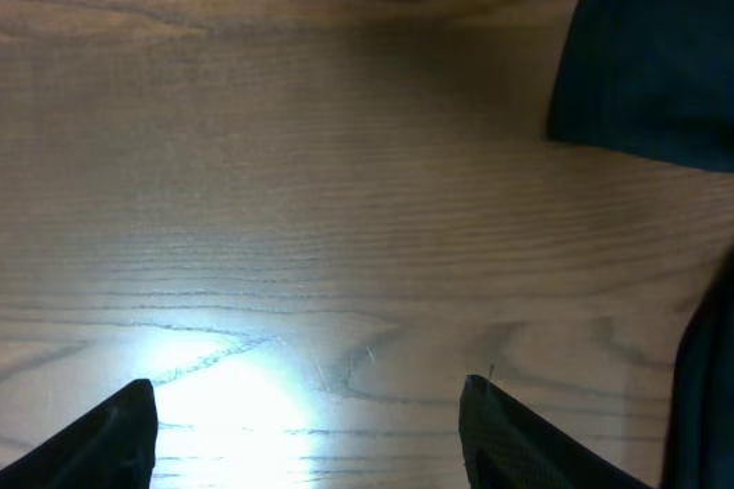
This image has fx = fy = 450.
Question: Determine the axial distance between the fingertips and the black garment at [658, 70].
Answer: 20.7cm.

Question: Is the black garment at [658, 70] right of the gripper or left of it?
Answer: Right.

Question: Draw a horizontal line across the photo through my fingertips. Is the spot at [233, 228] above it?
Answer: Yes.

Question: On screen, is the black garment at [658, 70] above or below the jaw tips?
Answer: Above.

